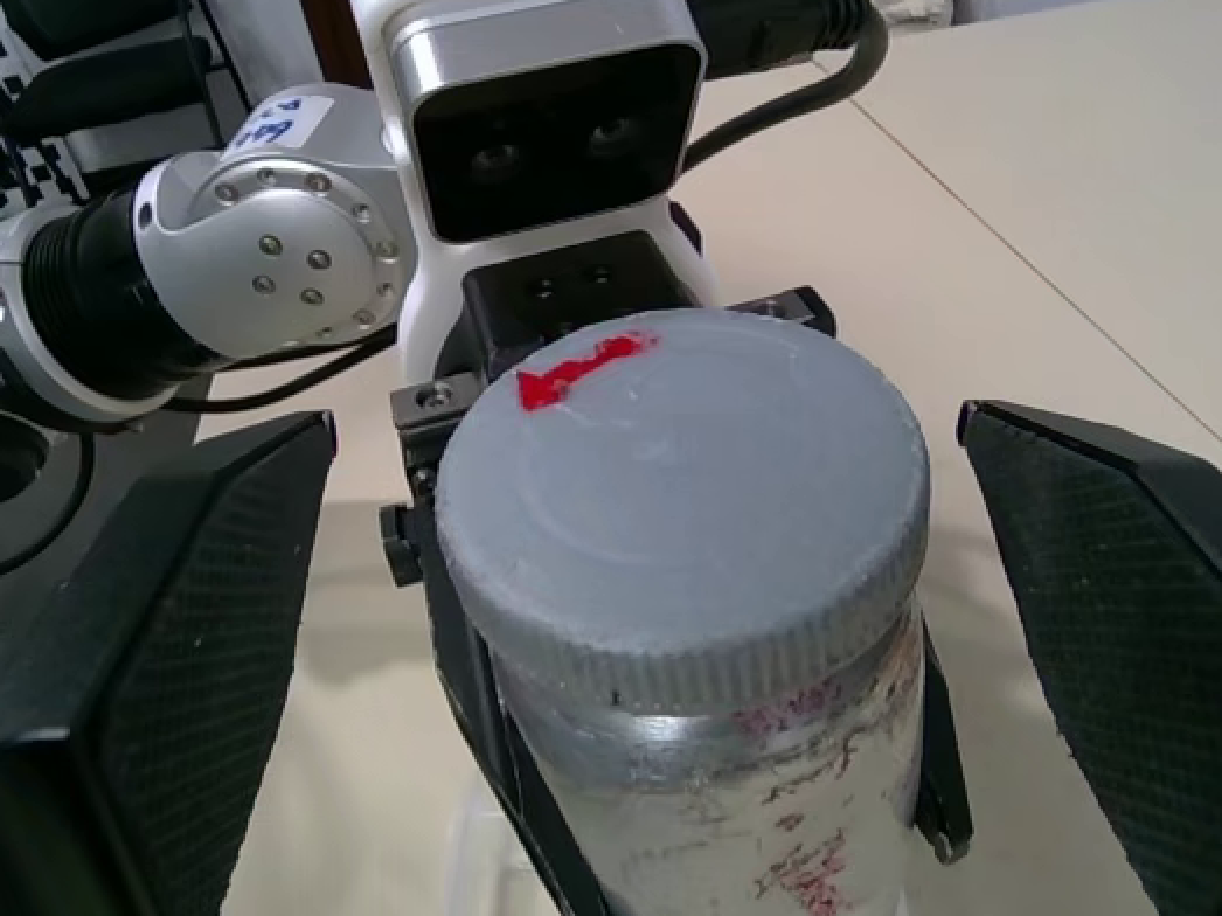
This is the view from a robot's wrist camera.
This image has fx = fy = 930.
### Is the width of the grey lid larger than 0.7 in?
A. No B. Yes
B

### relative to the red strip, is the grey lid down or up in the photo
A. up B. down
B

